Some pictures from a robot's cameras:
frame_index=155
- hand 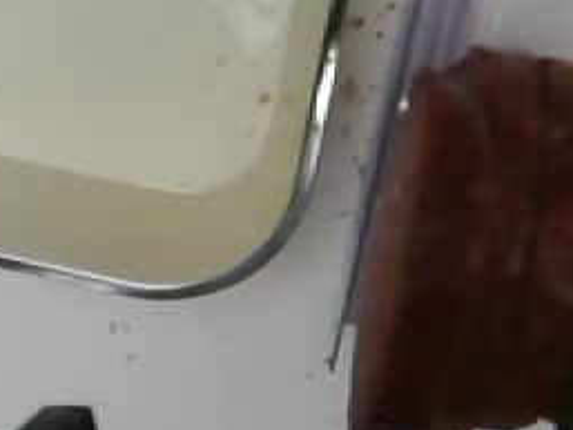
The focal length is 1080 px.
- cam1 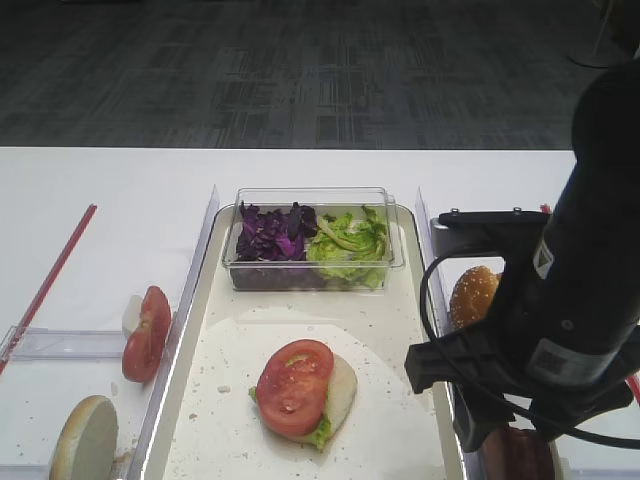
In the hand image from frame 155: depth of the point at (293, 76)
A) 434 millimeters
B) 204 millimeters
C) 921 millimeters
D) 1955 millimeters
B
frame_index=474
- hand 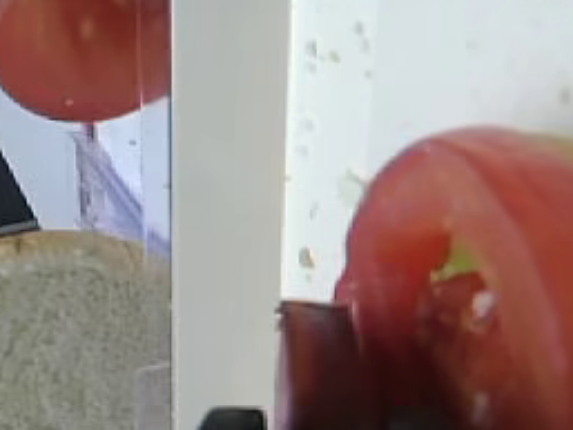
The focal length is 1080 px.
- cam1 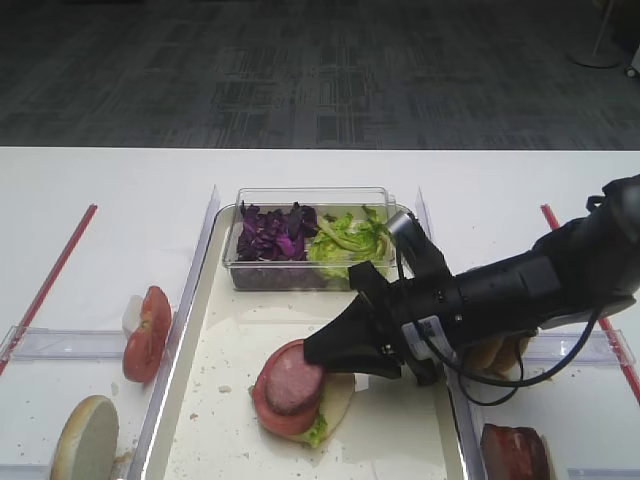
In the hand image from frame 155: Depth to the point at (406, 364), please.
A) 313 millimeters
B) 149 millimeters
B
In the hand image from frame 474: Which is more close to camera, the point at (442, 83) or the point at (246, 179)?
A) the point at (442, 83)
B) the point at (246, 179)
A
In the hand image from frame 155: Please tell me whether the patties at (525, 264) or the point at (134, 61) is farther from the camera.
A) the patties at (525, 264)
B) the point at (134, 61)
B
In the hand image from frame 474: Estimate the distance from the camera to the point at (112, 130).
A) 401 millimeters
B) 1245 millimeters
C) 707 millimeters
A
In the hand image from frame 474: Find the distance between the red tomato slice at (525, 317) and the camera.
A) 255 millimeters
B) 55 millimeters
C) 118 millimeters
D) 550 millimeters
C
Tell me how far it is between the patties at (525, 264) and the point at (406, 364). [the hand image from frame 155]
21 millimeters
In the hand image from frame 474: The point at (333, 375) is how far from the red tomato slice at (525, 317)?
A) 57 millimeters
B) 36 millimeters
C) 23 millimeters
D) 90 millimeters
C
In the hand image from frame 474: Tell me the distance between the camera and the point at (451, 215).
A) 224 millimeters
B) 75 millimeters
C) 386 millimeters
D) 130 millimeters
D
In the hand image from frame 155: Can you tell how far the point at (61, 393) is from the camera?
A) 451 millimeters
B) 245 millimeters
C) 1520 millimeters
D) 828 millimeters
B
